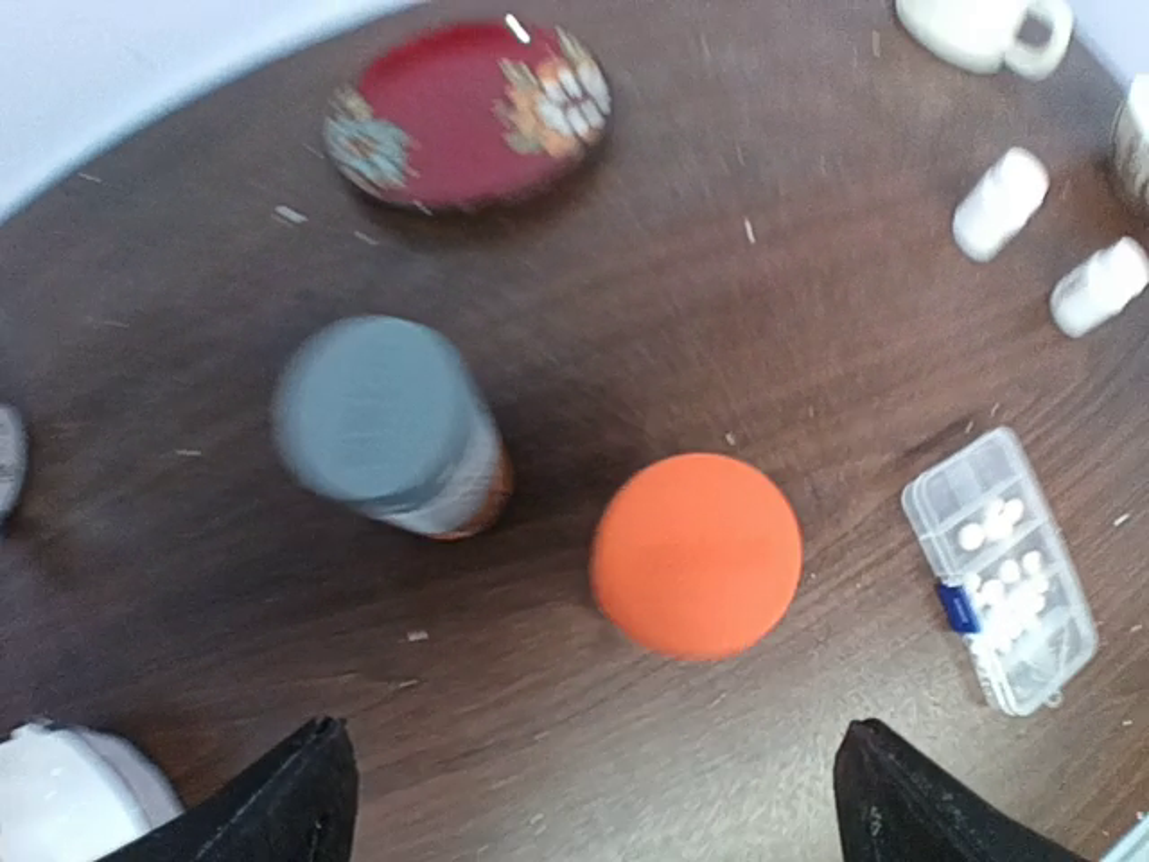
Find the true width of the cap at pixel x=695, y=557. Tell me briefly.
About 55 millimetres across.
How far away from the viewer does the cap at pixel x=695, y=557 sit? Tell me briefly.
I'd say 151 millimetres.
